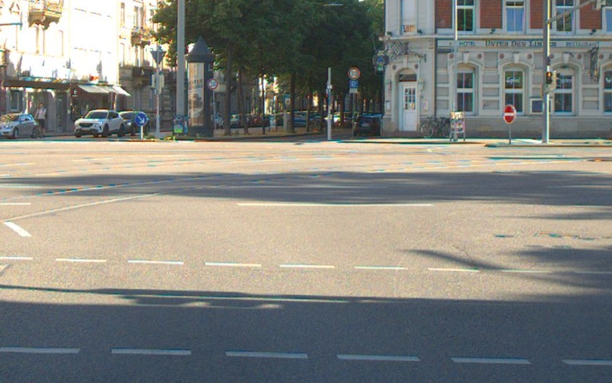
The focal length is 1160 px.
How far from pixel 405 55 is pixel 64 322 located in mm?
52481

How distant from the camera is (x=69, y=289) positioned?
9.06m

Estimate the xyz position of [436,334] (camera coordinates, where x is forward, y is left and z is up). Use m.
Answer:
(7.95, -0.86, -0.90)

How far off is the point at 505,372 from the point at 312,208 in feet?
31.6

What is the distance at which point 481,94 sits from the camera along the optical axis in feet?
193

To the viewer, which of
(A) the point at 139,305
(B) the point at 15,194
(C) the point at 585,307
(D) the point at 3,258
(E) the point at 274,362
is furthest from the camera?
(B) the point at 15,194

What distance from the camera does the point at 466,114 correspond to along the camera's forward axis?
58.8 meters

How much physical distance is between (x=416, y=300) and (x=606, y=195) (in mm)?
10958

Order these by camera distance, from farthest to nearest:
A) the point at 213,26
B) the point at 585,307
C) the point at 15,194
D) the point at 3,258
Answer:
1. the point at 213,26
2. the point at 15,194
3. the point at 3,258
4. the point at 585,307

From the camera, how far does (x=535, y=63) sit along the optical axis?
59031mm

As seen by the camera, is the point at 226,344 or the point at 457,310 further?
the point at 457,310

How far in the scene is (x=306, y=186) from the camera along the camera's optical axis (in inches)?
795

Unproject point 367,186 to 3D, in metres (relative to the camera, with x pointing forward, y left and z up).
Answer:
(20.25, -1.04, 0.09)

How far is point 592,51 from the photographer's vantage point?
59.2 meters

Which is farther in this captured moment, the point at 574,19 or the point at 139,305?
the point at 574,19

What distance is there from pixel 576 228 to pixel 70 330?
850cm

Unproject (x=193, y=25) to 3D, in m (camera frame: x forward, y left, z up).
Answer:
(68.34, 6.62, 9.38)

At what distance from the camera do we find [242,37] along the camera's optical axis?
6831cm

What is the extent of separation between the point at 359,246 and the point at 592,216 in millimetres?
5060

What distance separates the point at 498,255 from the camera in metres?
12.0

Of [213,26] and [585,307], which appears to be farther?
[213,26]

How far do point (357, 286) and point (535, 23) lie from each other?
51.1 m

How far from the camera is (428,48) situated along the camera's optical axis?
5841 cm
